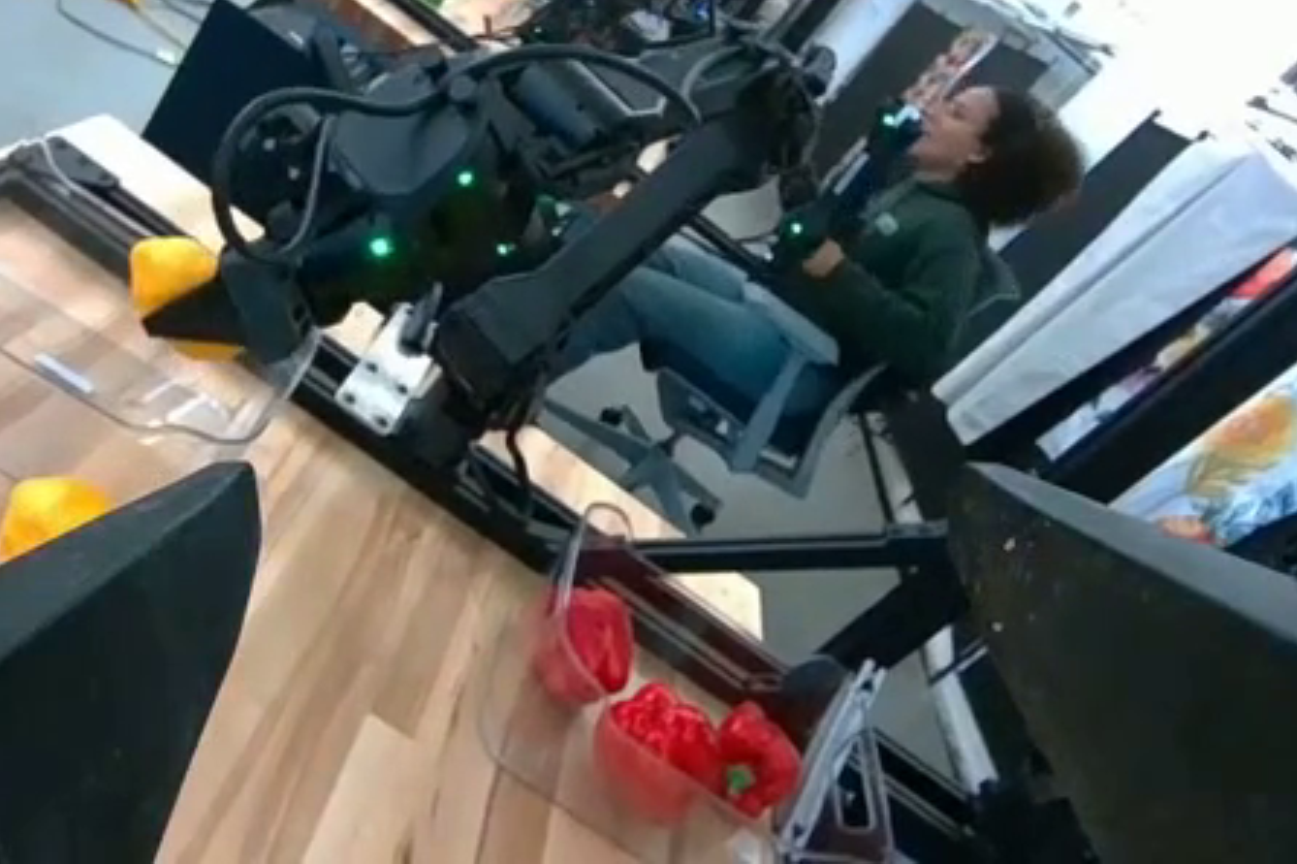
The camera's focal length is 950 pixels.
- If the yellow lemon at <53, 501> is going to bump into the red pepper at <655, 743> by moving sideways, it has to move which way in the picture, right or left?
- right
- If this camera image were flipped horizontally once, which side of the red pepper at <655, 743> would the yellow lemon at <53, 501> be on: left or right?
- right
